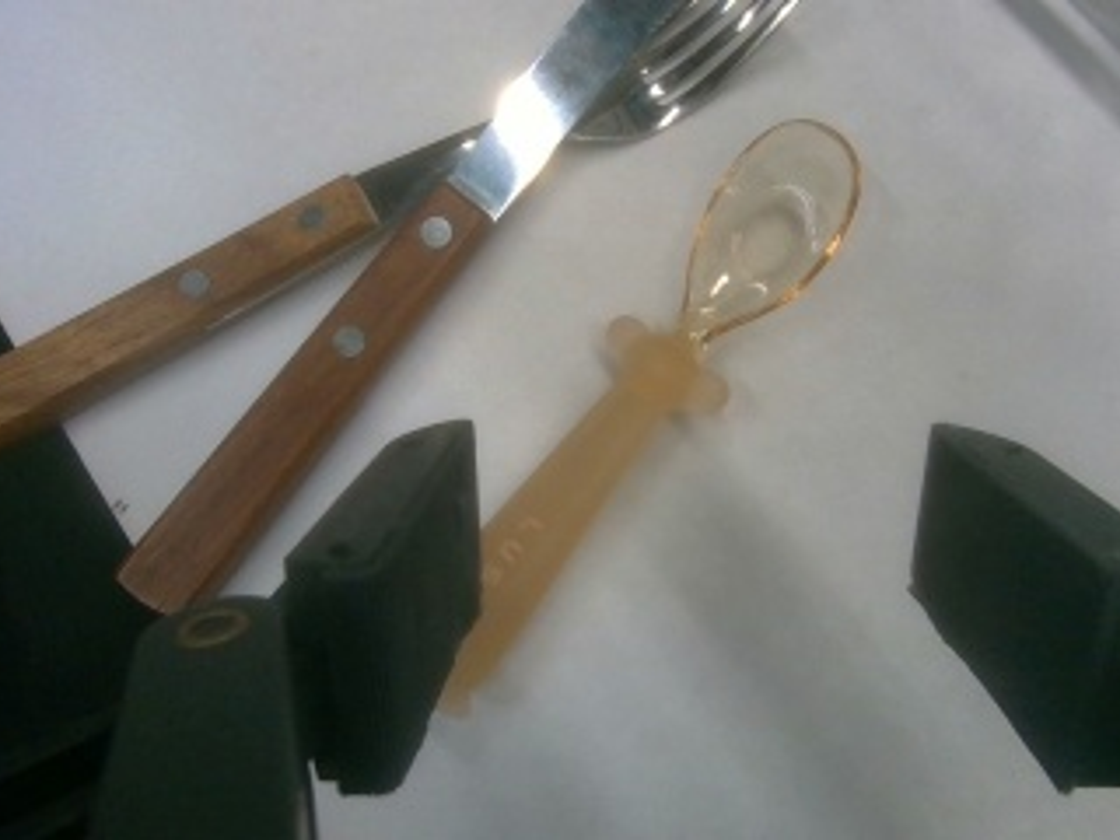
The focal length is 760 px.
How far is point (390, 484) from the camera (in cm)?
8.3
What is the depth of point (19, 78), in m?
0.171
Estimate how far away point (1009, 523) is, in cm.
7.9
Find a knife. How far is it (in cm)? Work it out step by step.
Pixel: (183, 558)
Edge pixels: (369, 266), (426, 312)
Size in the image = √((426 − 369)² + (312 − 266)²) = 73 px
Actual size ≈ 1.4 cm
Distance from the camera = focal length × actual size ÷ size in the image = 760 × 1.4 ÷ 73 = 14.6 cm
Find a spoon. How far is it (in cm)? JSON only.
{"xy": [771, 232], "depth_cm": 16.0}
